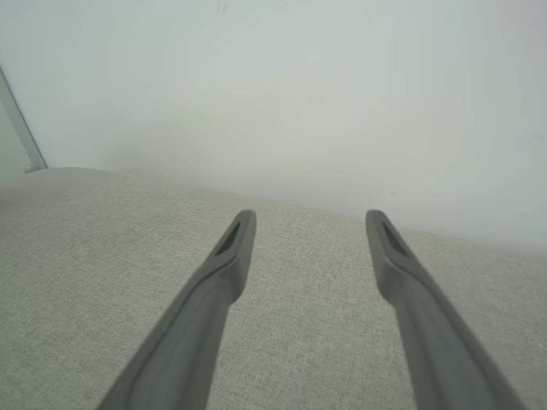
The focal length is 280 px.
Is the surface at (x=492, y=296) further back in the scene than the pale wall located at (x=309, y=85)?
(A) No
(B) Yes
A
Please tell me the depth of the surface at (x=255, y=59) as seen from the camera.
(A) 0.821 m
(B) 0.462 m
B
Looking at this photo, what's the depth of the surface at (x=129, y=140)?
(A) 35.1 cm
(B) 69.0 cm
B
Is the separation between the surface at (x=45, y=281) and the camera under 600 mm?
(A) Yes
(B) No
A
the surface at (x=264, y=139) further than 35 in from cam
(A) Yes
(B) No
B
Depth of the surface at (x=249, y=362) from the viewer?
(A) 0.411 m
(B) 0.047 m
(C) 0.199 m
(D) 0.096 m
C
